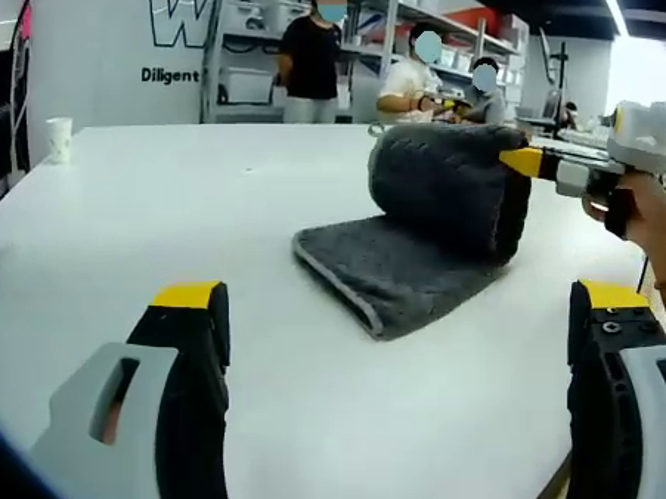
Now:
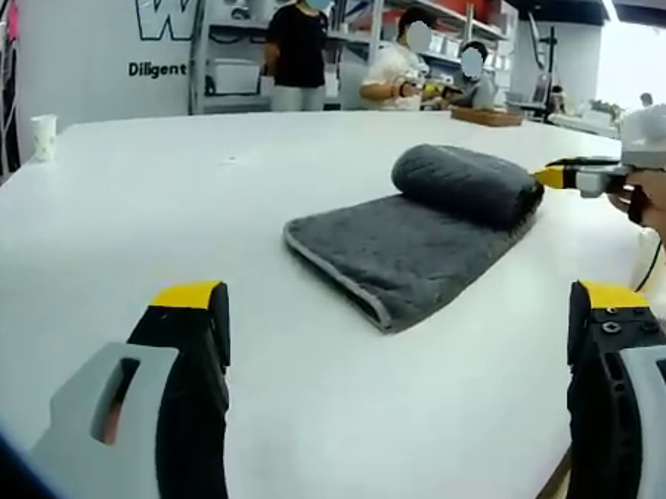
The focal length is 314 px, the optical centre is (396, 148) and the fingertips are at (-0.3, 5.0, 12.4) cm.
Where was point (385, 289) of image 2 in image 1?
[381, 300]
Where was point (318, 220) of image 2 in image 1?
[326, 231]
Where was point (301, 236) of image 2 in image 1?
[309, 247]
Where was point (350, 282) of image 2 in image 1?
[349, 291]
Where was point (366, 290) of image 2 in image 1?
[363, 298]
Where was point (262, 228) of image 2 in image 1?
[272, 237]
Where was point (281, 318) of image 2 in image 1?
[286, 324]
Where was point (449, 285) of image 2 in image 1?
[443, 299]
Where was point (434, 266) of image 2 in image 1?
[430, 280]
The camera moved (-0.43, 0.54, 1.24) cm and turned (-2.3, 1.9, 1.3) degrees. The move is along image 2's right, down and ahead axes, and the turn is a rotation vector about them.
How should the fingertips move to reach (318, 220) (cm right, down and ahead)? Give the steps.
Same point in image 1: (326, 231)
Lens distortion: small
Without the rotation = (326, 231) rotated by (2.3, -1.9, -1.3) degrees = (317, 220)
Shift in x = 317 - 318 = -1 px, too small to triangulate
Estimated depth ≈ 30.4 cm
Right of the camera ≈ -7.9 cm
Down from the camera ≈ 7.3 cm
From the fingertips = (right, down, depth) - fingertips = (-7.9, 7.3, 30.4) - (-0.3, 5.0, 12.4) = (-7.6, 2.3, 18.0) cm
Between the fingers? no
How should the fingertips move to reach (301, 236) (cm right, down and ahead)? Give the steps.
Same point in image 1: (309, 247)
Lens distortion: small
Without the rotation = (309, 247) rotated by (2.3, -1.9, -1.3) degrees = (301, 236)
Shift in x = 301 - 301 = 0 px, too small to triangulate
Estimated depth ≈ 26.8 cm
Right of the camera ≈ -8.6 cm
Down from the camera ≈ 8.0 cm
From the fingertips = (right, down, depth) - fingertips = (-8.6, 8.0, 26.8) - (-0.3, 5.0, 12.4) = (-8.3, 3.0, 14.4) cm
Between the fingers? no
